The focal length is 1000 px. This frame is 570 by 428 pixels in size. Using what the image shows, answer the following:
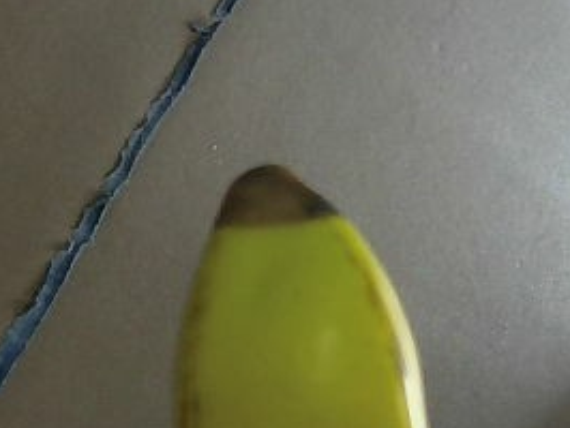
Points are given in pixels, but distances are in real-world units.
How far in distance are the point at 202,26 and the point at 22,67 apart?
61mm

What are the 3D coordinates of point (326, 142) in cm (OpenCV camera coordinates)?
(1.5, -2.6, 36.3)

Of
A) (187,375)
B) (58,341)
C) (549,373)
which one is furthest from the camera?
(549,373)

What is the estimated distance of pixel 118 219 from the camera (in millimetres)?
318

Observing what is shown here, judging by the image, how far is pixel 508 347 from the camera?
1.651ft

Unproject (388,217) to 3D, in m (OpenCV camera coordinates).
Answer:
(0.041, 0.001, 0.403)

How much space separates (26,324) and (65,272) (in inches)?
0.77

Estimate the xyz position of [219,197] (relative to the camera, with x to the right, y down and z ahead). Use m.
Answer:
(-0.022, -0.006, 0.341)

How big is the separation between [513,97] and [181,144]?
167 mm

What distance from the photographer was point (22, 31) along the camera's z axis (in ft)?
0.881

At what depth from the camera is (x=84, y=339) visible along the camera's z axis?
1.083 ft

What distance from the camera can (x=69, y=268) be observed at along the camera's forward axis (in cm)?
31.4

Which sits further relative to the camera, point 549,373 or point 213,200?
point 549,373

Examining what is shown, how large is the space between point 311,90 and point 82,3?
99 mm

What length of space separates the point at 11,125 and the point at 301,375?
0.592 feet

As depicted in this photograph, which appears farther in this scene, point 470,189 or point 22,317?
point 470,189

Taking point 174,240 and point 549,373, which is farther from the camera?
point 549,373

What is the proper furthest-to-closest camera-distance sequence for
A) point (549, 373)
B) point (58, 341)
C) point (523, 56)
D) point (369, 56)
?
1. point (549, 373)
2. point (523, 56)
3. point (369, 56)
4. point (58, 341)

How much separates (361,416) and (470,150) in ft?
1.010

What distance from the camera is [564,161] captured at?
46.8cm

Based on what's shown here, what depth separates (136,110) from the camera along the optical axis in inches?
11.98

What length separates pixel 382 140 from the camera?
382 millimetres

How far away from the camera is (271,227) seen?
0.132 m
